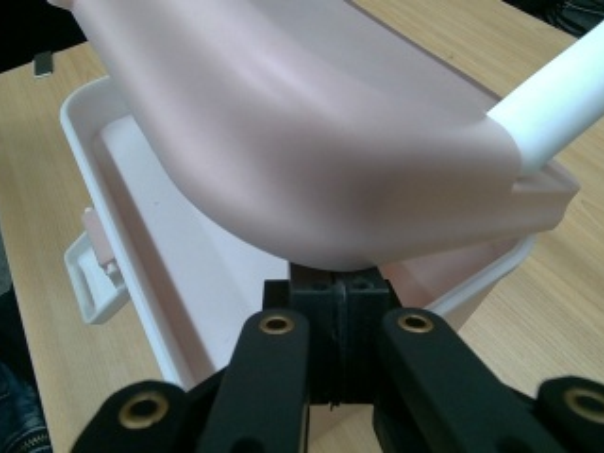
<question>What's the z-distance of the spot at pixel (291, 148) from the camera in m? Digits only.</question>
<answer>0.073</answer>
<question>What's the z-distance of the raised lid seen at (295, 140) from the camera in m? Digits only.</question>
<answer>0.072</answer>
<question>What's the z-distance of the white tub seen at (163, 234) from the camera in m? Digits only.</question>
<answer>0.203</answer>
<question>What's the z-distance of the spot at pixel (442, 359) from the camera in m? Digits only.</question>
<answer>0.062</answer>
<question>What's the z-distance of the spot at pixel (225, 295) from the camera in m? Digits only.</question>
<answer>0.183</answer>
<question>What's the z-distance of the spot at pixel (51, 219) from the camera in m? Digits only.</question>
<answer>0.346</answer>
